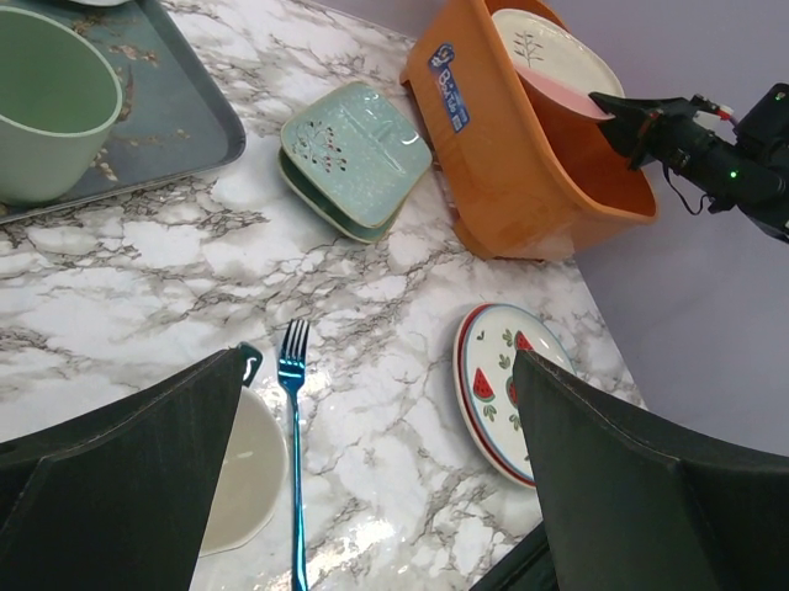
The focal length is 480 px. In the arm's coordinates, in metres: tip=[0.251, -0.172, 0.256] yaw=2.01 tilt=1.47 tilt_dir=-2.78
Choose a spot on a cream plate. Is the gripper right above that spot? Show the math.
Cream plate: pixel (253, 473)
Going straight down, the gripper lands at: (165, 489)
Gap right in the picture ≈ 0.022 m
Gap up in the picture ≈ -0.003 m
Picture right, in the arm's axes = (cos(yaw), sin(yaw)) = (cos(2.01), sin(2.01)) = (-0.425, 0.905)
Picture up, in the arm's axes = (-sin(yaw), cos(yaw)) = (-0.905, -0.425)
Move = gap right * picture right + gap up * picture up = 0.022 * (-0.425, 0.905) + (-0.003) * (-0.905, -0.425) = (-0.007, 0.021) m
New position = tip + move = (0.251, -0.172) + (-0.007, 0.021) = (0.244, -0.151) m
Length of the move = sqrt((-0.007)^2 + 0.021^2) = 0.022 m
Lined up (within 0.02 m)? 0.022 >= 0.02, so no
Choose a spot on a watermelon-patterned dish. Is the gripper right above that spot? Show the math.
Watermelon-patterned dish: pixel (497, 329)
Going straight down, the gripper lands at: (165, 489)
Gap right in the picture ≈ 0.315 m
Gap up in the picture ≈ 0.215 m
Picture right, in the arm's axes = (cos(yaw), sin(yaw)) = (cos(2.01), sin(2.01)) = (-0.425, 0.905)
Picture up, in the arm's axes = (-sin(yaw), cos(yaw)) = (-0.905, -0.425)
Move = gap right * picture right + gap up * picture up = 0.315 * (-0.425, 0.905) + 0.215 * (-0.905, -0.425) = (-0.328, 0.194) m
New position = tip + move = (0.251, -0.172) + (-0.328, 0.194) = (-0.077, 0.022) m
Length of the move = sqrt((-0.328)^2 + 0.194^2) = 0.381 m
Lined up (within 0.02 m)? 0.381 >= 0.02, so no
